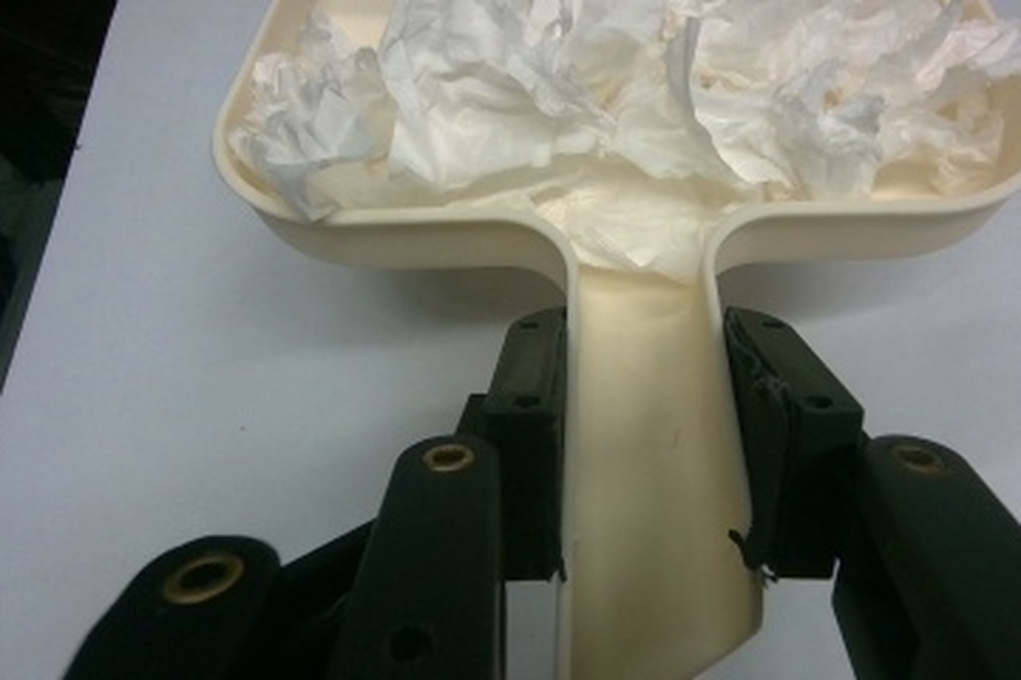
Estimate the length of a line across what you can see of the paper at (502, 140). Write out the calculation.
Physical span ≈ 13.7 cm
Endpoints: (231, 140), (999, 140)
Apparent span = 999 - 231 = 768 px
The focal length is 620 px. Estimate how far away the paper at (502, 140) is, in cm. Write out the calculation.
Distance = focal length * physical span / apparent span = 620 * 13.7 / 768 = 11.1 cm
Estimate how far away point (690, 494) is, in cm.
8.8
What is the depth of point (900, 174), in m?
0.113
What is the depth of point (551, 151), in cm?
10.7
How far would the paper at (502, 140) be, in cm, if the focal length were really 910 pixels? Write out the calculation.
Distance = focal length * physical span / apparent span = 910 * 13.7 / 768 = 16.2 cm
